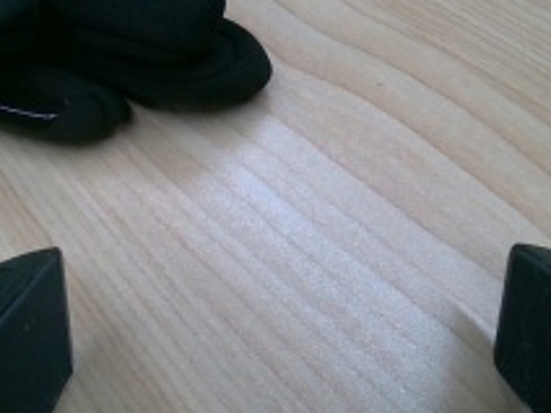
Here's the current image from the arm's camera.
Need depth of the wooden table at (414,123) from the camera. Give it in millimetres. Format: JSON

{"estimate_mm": 133}

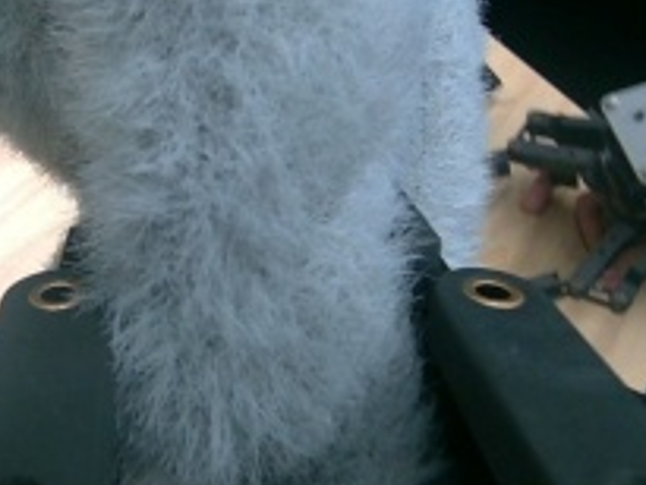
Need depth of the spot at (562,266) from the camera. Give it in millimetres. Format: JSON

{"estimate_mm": 500}

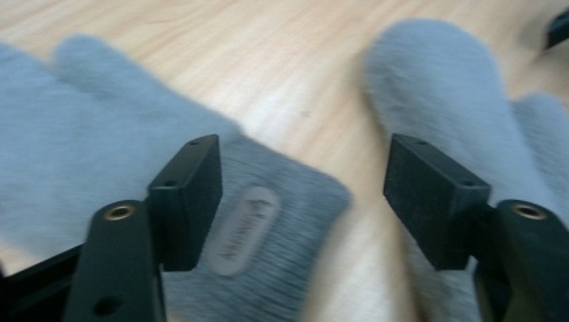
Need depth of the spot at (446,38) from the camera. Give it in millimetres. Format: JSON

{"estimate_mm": 158}

